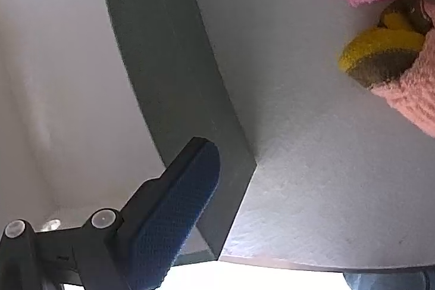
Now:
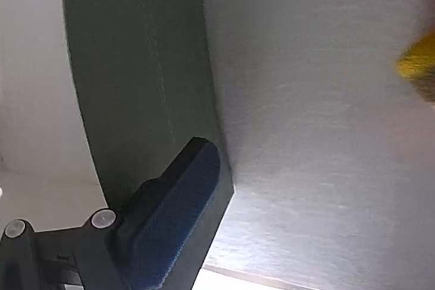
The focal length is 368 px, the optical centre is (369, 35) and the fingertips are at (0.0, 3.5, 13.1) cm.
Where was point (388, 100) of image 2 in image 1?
[341, 90]
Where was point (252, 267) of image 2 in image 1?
[259, 251]
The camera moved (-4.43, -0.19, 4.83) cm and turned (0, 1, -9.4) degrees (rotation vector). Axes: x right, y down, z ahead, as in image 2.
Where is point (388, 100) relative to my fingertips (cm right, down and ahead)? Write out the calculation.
Same point in image 1: (341, 90)
Lens distortion: small
With the camera's turn undone = (341, 90) rotated by (0, -1, 9.4) degrees = (326, 84)
Parallax in x = 326 - 388 = -62 px
Pixels from centre = 326 - 369 = -43 px
Depth = (focal length * move right - pixels from centre * move ahead) / parallax = (368 * (-4.43) - (-43) * 4.83) / (-62) = (-1630.24 - (-207.69)) / (-62) = -1422.55 / (-62) = 22.9 cm
Right of the camera = (x - centre x) * depth / focal length = (388 - 369) * 22.9 / 368 = 1.2 cm
Down from the camera = (y - centre y) * depth / focal length = (100 - 35) * 22.9 / 368 = 4.0 cm
Offset = (right, down, depth) - fingertips = (1.2, 4.0, 22.9) - (0.0, 3.5, 13.1) = (1.2, 0.5, 9.8) cm
Is that point where the fingertips would close? no
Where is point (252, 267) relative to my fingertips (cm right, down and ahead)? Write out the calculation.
Same point in image 1: (259, 251)
Lens distortion: too large to triangulate
Depth by eye: about 22.2 cm
Right of the camera: about -8.6 cm
Down from the camera: about 17.1 cm
Offset = (right, down, depth) - fingertips = (-8.6, 17.1, 22.2) - (0.0, 3.5, 13.1) = (-8.6, 13.6, 9.1) cm
Is that point where the fingertips would close? no
